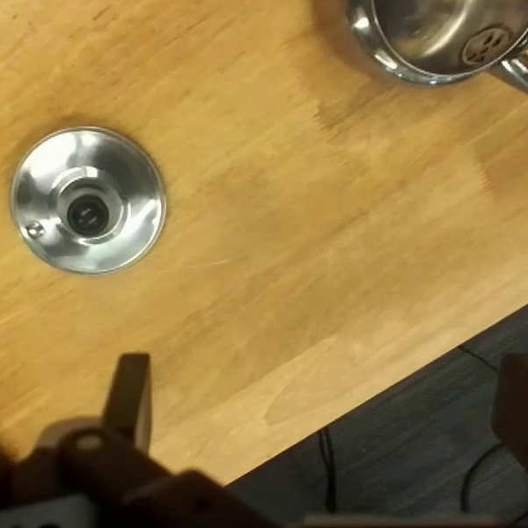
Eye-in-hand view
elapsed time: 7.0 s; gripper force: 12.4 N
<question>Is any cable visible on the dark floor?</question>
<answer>Yes, there are black cables on the floor.</answer>
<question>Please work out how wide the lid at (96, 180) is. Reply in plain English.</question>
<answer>For the lid at (96, 180), the width is 9.5 cm.</answer>
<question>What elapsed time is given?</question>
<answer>7.0 s</answer>
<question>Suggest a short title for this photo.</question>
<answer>Metal kitchenware on a wooden surface</answer>
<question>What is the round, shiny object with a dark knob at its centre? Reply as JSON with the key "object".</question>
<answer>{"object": "lid"}</answer>
